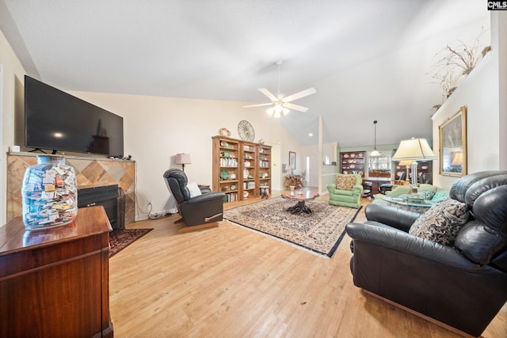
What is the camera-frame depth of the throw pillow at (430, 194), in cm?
223.8
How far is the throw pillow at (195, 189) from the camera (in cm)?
294.7
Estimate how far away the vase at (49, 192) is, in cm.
81.4
